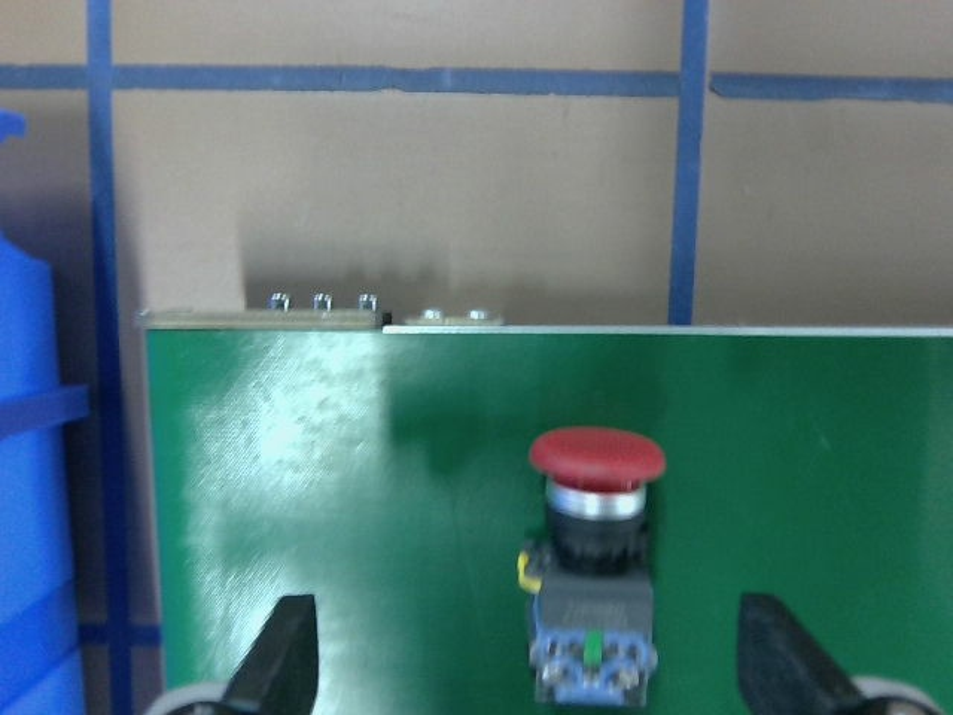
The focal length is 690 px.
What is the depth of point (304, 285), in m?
0.288
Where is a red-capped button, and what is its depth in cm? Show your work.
Location: (603, 461)
Endpoints: (530, 460), (664, 460)
Span in pixels = 664 - 530 = 134 px
Actual span ≈ 4.2 cm
Depth = focal length × actual span / span in pixels = 690 × 4.2 / 134 = 21.6 cm
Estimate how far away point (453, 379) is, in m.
0.222
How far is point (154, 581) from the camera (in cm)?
30.4
